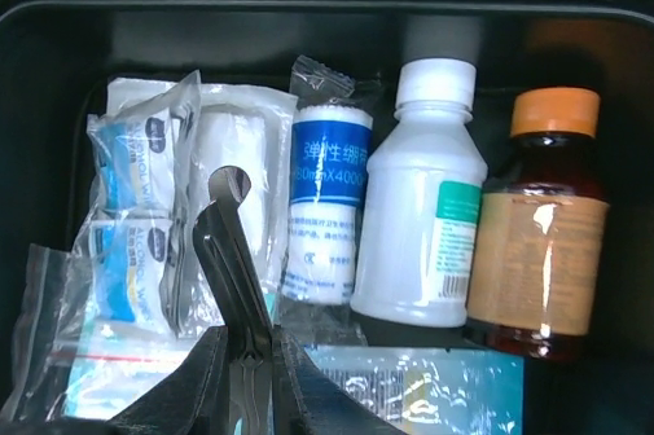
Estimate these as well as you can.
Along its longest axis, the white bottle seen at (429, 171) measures 10.0 centimetres.
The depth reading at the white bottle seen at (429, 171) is 18.6 centimetres.
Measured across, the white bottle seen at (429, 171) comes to 4.1 centimetres.
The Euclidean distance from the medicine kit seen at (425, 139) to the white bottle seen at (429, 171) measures 1.4 centimetres.
